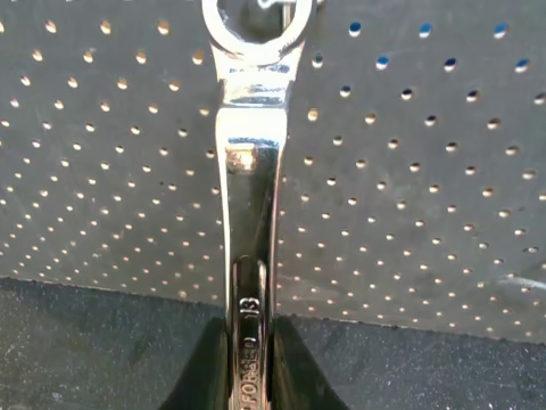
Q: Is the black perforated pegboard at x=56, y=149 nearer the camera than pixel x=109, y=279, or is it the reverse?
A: black perforated pegboard at x=56, y=149
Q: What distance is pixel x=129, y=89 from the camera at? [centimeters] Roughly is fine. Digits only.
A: 17
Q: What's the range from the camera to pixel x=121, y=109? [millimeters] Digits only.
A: 179
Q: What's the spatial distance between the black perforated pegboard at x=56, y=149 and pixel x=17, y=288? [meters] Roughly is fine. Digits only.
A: 0.18
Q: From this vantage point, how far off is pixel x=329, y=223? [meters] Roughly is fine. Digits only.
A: 0.22
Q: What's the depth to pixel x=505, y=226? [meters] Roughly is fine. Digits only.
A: 0.21
